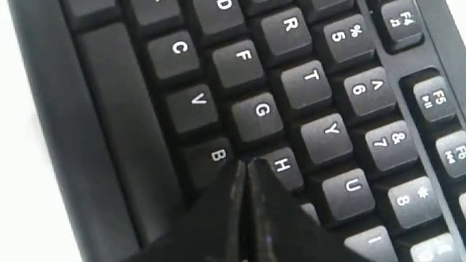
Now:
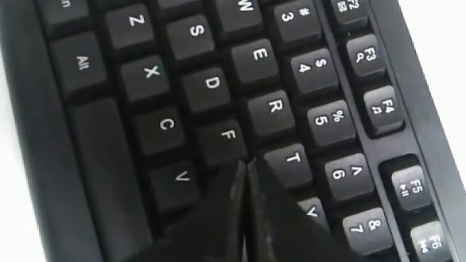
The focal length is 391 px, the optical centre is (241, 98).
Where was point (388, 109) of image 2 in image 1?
[406, 22]
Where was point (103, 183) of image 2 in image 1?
[118, 109]
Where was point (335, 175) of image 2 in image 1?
[355, 91]
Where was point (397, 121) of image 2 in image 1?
[416, 33]
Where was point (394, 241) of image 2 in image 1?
[420, 155]
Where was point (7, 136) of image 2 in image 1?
[15, 75]
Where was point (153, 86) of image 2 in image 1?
[163, 9]
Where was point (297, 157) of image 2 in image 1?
[315, 75]
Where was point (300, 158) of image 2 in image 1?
[318, 75]
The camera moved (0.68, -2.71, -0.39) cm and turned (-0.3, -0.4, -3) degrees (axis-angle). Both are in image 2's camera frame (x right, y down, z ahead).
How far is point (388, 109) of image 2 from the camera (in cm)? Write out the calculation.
In image 1: (406, 22)
Lens distortion: small
Without the rotation = (406, 22) rotated by (0.3, 0.4, 3) degrees = (413, 28)
Disparity in y = 28 - 109 = -81 px
Pixels from centre = 28 - 98 = -70 px
Depth = (focal length * move down - pixels from centre * move ahead) / disparity = (391 * (-2.71) - (-70) * (-0.39)) / (-81) = (-1059.61 - 27.3) / (-81) = -1086.91 / (-81) = 13.4 cm
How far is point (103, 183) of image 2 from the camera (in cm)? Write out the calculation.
In image 1: (118, 109)
Lens distortion: small
Without the rotation = (118, 109) rotated by (0.3, 0.4, 3) degrees = (121, 101)
Disparity in y = 101 - 183 = -82 px
Pixels from centre = 101 - 98 = 3 px
Depth = (focal length * move down - pixels from centre * move ahead) / disparity = (391 * (-2.71) - 3 * (-0.39)) / (-82) = (-1059.61 - (-1.17)) / (-82) = -1058.44 / (-82) = 12.9 cm
